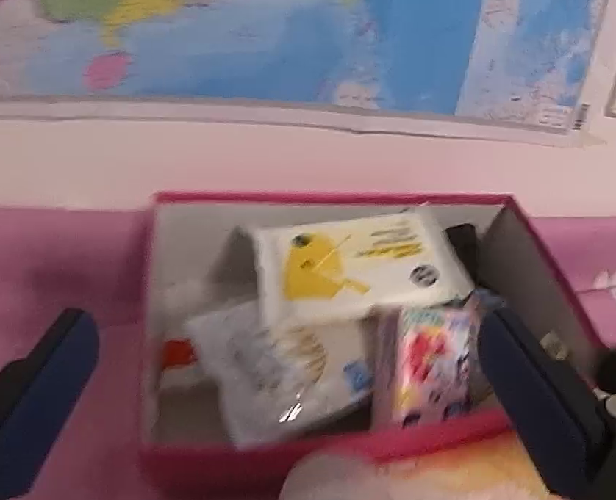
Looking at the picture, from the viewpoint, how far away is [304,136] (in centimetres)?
34.0

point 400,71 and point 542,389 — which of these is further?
point 400,71

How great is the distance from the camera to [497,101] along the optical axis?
13.48 inches

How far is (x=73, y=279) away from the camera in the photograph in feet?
1.12

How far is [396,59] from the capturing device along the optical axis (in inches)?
12.07

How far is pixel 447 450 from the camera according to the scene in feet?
0.78

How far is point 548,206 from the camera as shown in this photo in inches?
17.07

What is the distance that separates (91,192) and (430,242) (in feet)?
0.88

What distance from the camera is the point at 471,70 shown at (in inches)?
12.62

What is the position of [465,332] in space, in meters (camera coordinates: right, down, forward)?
(0.092, 0.050, 0.251)

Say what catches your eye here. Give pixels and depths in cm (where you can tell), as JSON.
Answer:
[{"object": "red-sided box", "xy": [230, 468], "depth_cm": 20.1}, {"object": "clear pouch", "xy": [274, 372]}]

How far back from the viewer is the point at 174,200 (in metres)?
0.29

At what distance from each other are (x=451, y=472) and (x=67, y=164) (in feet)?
1.14

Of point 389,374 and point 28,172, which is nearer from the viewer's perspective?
point 389,374

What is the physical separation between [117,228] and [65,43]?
15.3cm

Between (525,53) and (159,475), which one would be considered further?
(525,53)

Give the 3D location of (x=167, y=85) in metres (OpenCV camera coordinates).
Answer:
(-0.100, -0.115, 0.294)

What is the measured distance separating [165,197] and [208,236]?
0.05 meters
